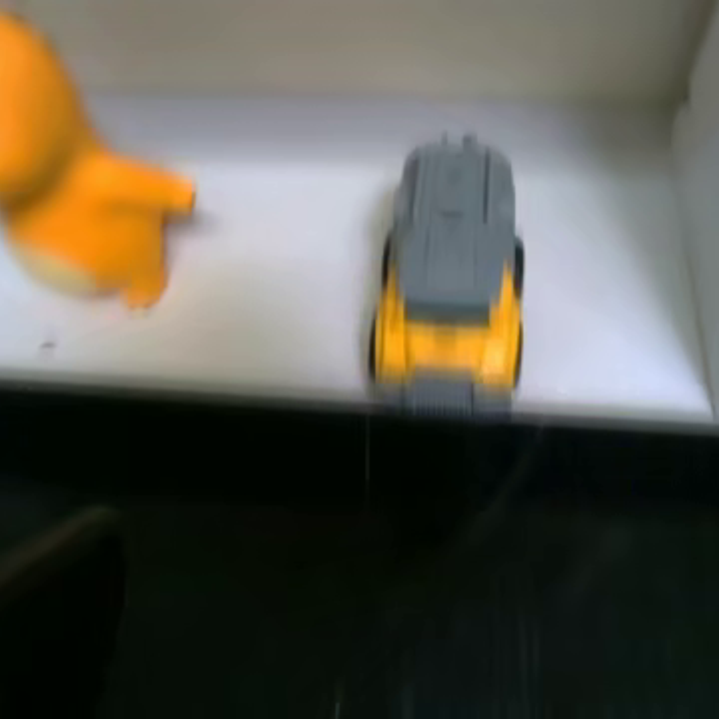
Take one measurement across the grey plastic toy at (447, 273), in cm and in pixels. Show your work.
Physical size ≈ 10.7 cm
Edge pixels: (444, 408), (450, 142)
Size in the image = √((450 − 444)² + (408 − 142)²) = 266 px
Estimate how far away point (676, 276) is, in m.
0.308
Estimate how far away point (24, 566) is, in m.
0.082
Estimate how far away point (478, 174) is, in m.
0.254
